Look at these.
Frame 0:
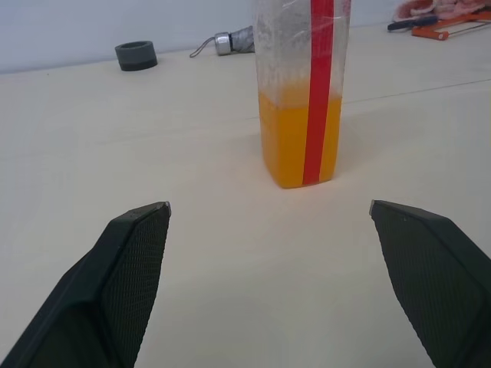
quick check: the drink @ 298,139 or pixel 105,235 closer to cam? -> pixel 105,235
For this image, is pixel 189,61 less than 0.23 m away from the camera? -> no
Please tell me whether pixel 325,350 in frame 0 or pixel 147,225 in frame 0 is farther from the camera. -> pixel 325,350 in frame 0
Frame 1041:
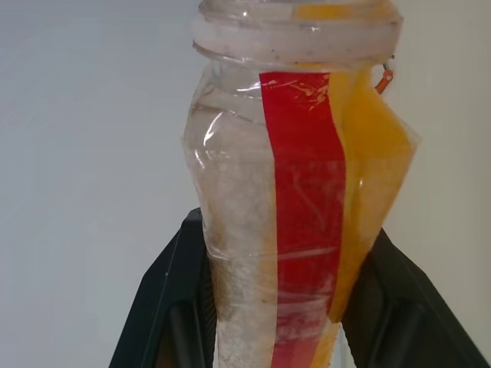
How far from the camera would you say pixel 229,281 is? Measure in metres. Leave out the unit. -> 0.068
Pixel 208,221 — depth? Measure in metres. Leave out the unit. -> 0.064
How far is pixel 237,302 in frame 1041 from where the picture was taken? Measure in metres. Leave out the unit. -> 0.070
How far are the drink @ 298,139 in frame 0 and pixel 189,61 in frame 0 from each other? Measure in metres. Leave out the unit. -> 0.424
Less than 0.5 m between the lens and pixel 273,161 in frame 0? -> yes
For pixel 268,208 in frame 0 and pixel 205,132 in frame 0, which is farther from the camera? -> pixel 205,132 in frame 0
